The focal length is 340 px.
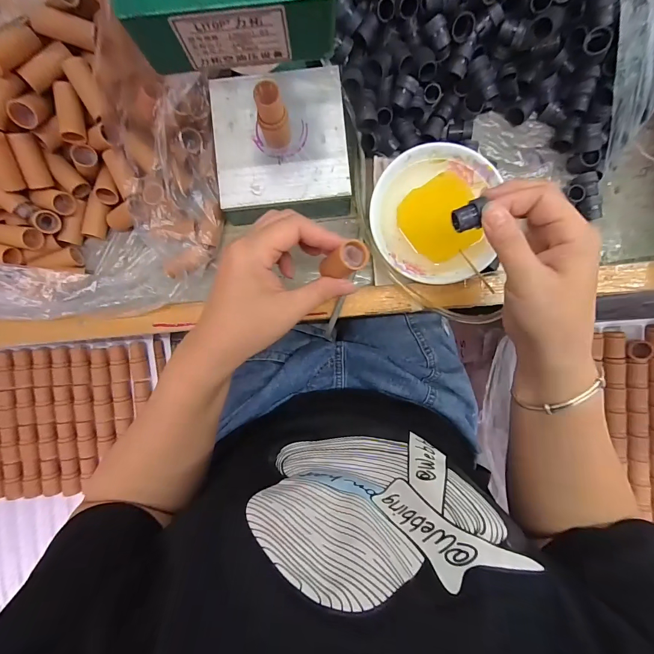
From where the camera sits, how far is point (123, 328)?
0.347 metres

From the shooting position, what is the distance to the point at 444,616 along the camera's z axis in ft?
0.550

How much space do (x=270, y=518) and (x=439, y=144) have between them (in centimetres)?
35.0

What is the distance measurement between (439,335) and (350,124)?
0.263m

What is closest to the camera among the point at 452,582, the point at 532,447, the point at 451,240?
the point at 452,582

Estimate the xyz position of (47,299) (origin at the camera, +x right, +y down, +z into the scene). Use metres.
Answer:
(-0.264, -0.026, 0.324)

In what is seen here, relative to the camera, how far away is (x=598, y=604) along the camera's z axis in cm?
19.2

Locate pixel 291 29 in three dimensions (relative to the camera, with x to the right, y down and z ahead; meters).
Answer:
(-0.016, -0.133, 0.154)

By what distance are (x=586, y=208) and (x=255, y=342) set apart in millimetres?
353

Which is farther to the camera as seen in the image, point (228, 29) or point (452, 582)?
point (452, 582)

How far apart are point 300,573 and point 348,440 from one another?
134mm

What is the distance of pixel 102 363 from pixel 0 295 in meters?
0.253

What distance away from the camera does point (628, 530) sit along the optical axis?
25.3 cm

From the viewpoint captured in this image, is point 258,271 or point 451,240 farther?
point 451,240

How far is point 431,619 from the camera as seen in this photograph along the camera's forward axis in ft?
0.543

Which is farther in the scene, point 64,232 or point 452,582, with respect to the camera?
point 64,232

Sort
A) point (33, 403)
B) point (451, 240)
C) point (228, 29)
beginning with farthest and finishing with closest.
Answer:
point (33, 403), point (451, 240), point (228, 29)

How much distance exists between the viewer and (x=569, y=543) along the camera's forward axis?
256 millimetres

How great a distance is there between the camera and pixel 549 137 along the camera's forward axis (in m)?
0.358

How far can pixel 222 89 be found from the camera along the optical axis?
1.031ft

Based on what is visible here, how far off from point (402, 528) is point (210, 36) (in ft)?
0.947

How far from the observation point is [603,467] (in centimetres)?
26.2

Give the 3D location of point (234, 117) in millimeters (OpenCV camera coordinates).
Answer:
(-85, -192, 313)
